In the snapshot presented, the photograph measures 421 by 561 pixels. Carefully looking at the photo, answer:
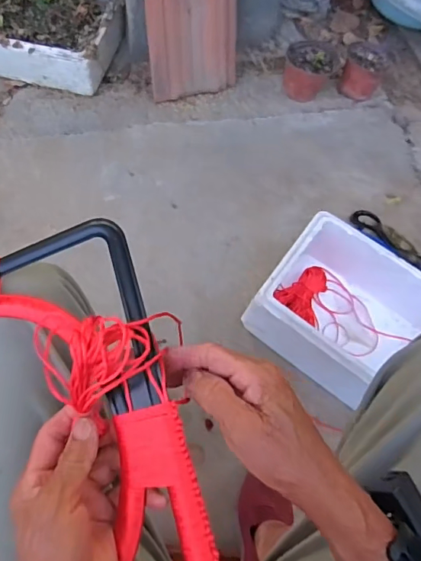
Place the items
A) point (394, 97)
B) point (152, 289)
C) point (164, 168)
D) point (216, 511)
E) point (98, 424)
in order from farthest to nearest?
point (394, 97), point (164, 168), point (152, 289), point (216, 511), point (98, 424)

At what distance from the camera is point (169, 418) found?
1.093 feet

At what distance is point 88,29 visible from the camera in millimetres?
1032

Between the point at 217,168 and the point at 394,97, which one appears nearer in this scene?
the point at 217,168

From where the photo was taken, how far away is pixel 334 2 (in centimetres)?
132.1

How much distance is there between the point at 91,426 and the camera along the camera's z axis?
33.3 centimetres

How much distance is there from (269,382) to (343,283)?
2.166ft

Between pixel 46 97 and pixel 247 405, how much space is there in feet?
3.276

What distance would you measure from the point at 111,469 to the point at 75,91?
3.142 ft

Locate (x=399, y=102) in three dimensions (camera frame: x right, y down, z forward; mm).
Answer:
(464, -448, 1204)

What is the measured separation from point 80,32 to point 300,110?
555mm

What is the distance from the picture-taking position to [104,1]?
106.1cm

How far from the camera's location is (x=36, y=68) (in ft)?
3.372

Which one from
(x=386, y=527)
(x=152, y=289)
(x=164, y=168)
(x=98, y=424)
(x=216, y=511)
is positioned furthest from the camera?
(x=164, y=168)

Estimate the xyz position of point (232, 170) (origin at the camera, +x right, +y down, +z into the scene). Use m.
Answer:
(0.044, -0.239, 1.009)

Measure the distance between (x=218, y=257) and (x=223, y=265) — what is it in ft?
0.064

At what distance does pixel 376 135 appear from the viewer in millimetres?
1137

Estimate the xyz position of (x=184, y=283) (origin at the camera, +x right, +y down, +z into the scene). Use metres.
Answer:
(-0.055, 0.003, 0.912)

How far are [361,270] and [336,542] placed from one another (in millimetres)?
659

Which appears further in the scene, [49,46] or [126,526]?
[49,46]

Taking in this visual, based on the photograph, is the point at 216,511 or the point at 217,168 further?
the point at 217,168

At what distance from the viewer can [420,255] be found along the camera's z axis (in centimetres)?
105.9

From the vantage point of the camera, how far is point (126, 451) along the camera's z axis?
13.28 inches
